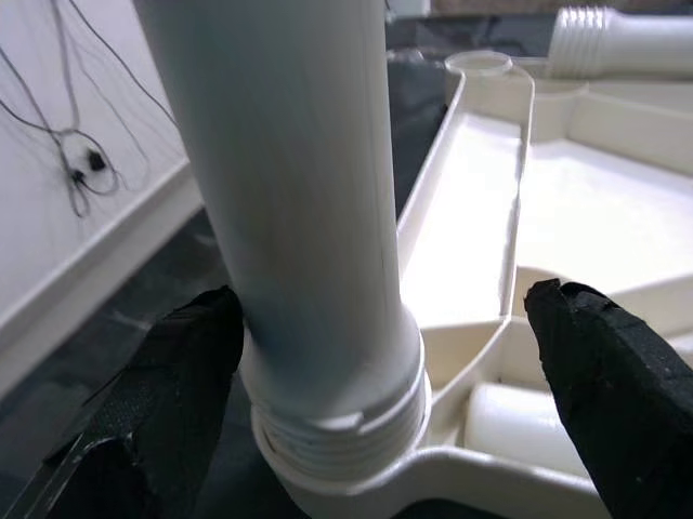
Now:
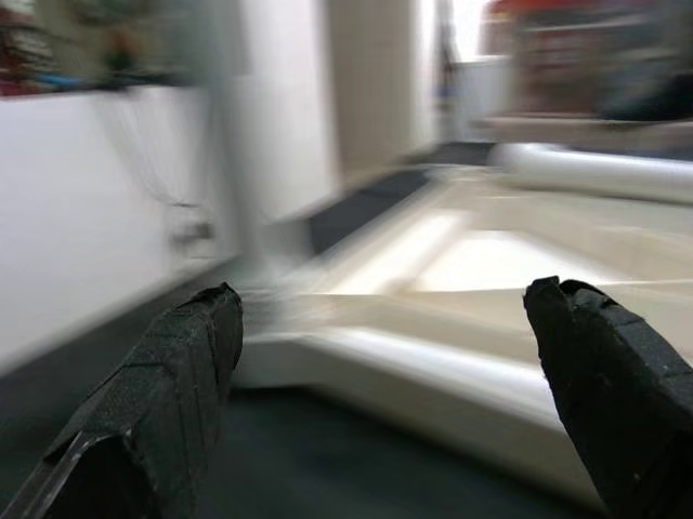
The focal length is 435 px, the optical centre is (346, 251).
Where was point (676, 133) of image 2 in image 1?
out of view
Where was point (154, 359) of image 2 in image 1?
on the gripper
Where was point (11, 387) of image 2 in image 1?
out of view
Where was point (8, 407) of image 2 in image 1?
out of view
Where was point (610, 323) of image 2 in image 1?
on the gripper
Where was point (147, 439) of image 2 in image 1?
on the gripper
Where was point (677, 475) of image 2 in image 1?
on the gripper
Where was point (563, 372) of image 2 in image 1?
on the gripper
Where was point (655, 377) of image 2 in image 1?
on the gripper
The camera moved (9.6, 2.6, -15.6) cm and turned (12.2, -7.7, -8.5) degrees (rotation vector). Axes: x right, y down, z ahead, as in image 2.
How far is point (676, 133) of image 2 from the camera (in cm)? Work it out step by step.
Same point in image 1: out of view, so can't triangulate
Estimated depth ≈ 86.8 cm
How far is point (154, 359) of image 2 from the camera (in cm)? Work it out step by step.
Same point in image 1: it moves with the camera, so can't triangulate
Estimated depth ≈ 7.1 cm
